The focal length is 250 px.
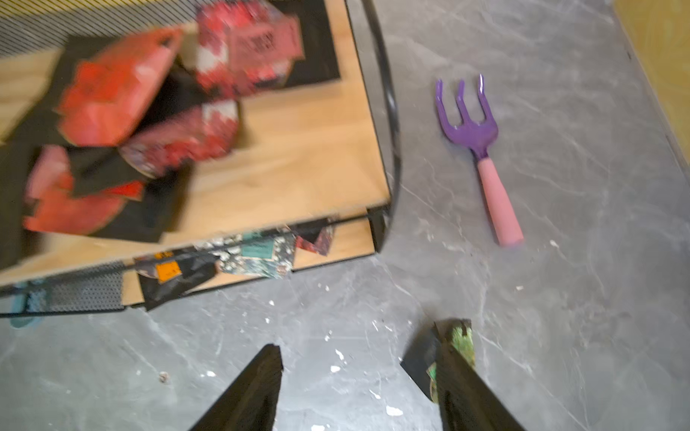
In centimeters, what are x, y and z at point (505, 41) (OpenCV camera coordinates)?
(23.8, -24.2, 36.6)

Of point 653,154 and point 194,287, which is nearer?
point 194,287

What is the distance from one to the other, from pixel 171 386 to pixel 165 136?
26.2 cm

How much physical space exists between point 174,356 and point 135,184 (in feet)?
0.738

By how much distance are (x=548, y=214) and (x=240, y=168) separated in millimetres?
344

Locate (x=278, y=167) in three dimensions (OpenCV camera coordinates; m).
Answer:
(-0.038, -0.026, 0.149)

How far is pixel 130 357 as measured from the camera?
0.287 metres

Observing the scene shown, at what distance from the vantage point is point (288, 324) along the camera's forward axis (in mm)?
285

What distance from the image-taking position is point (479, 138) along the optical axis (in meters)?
0.321

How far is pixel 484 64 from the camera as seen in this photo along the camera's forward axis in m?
0.358

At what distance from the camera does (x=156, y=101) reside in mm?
153

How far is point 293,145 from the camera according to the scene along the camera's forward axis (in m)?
0.152

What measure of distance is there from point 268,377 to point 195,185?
0.358 ft

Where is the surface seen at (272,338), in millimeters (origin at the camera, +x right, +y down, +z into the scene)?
(-78, 126, 282)

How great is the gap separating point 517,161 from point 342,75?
10.69 inches

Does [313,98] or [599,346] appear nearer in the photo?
[313,98]

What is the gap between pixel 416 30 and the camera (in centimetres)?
37.9

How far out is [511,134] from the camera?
1.075ft

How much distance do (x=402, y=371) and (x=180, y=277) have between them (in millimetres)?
258

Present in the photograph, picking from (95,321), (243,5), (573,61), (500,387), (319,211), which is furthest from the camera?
(573,61)

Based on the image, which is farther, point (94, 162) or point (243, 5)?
point (243, 5)

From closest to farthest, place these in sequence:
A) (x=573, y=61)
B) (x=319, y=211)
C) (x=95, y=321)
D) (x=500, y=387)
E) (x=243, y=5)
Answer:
(x=319, y=211)
(x=243, y=5)
(x=500, y=387)
(x=95, y=321)
(x=573, y=61)

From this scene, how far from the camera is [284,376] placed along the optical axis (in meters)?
0.273
